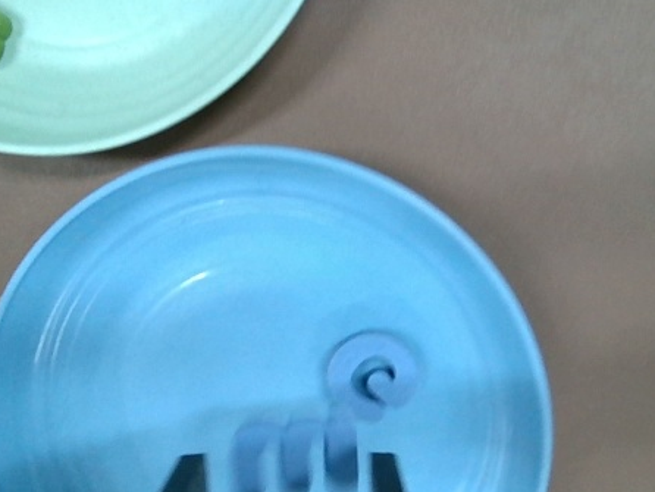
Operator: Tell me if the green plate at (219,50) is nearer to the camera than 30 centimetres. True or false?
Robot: true
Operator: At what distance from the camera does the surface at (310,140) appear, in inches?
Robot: 8.2 inches
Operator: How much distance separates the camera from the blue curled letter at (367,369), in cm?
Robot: 20.9 centimetres
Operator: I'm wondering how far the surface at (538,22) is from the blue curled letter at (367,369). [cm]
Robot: 13.7 centimetres
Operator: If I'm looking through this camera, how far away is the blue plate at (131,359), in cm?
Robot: 21.6 centimetres
